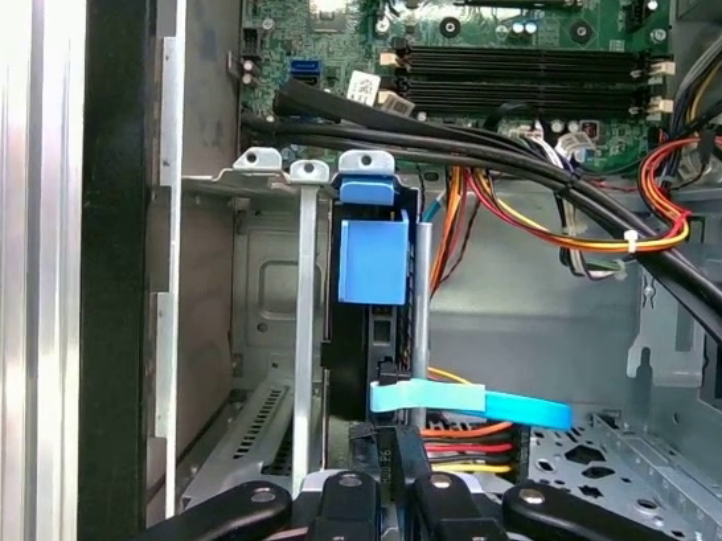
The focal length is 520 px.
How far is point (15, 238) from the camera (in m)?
0.33
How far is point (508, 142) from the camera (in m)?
0.25
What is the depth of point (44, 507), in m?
0.34
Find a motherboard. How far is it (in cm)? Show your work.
Location: (447, 17)
Edges: (244, 37), (668, 41)
Apparent span = √((668 - 244)² + (41 - 37)²) = 424 px
True span ≈ 24.5 cm
Depth = focal length · true span / apparent span = 520 · 24.5 / 424 = 30.0 cm
